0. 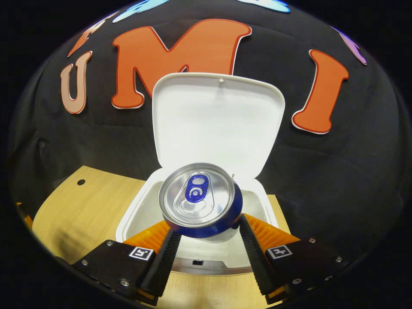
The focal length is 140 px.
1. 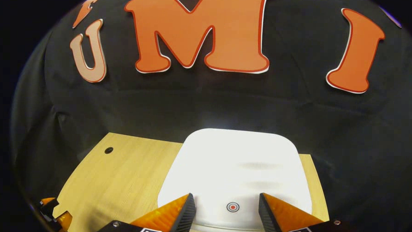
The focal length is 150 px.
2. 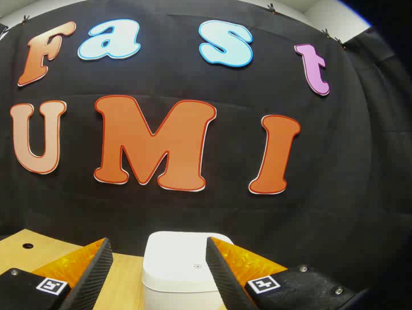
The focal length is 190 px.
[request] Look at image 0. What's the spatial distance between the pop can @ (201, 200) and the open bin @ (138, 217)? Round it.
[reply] ~11 cm
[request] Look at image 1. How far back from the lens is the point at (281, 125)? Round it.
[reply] ~39 cm
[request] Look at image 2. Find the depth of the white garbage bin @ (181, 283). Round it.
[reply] ~23 cm
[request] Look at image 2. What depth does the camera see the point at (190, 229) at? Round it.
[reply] ~56 cm
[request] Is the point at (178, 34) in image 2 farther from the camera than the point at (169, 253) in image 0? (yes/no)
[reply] yes
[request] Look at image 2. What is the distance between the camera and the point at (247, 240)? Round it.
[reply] ~61 cm
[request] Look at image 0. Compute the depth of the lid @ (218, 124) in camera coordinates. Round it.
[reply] ~19 cm
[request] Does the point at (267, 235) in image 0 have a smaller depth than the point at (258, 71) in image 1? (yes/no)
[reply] yes
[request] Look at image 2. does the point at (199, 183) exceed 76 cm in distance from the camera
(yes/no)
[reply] no
